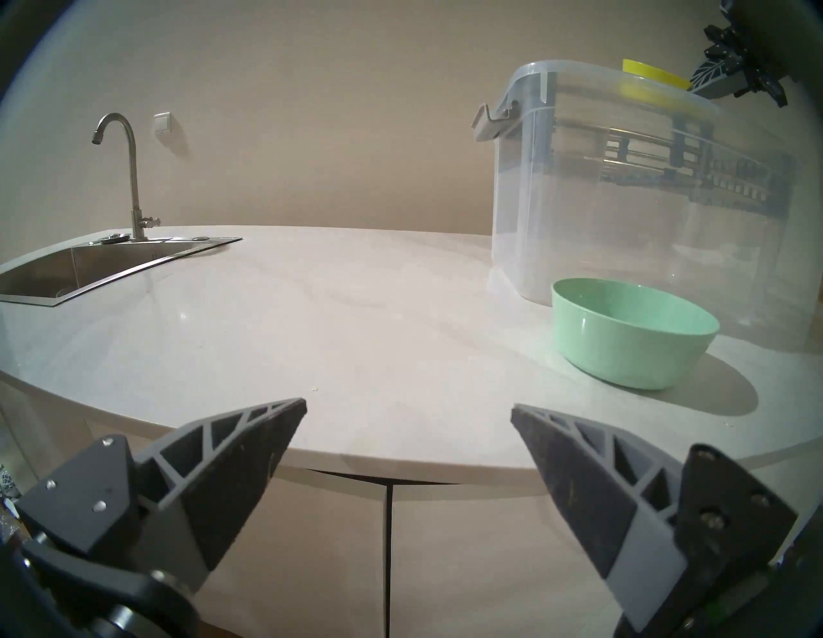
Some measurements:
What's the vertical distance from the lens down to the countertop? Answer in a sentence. The camera is 106 millimetres above the countertop.
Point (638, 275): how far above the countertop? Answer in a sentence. Point (638, 275) is 44 millimetres above the countertop.
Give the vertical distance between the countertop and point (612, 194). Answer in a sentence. Point (612, 194) is 121 millimetres above the countertop.
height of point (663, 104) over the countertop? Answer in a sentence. Point (663, 104) is 213 millimetres above the countertop.
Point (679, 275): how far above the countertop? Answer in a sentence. Relative to the countertop, the height of point (679, 275) is 50 millimetres.
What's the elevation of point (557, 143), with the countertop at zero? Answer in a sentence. Measured up from the countertop, point (557, 143) is at 162 millimetres.
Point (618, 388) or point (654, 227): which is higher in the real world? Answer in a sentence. Of point (618, 388) and point (654, 227), point (654, 227) is higher.
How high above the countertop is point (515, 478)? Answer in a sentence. Relative to the countertop, the height of point (515, 478) is 0 millimetres.
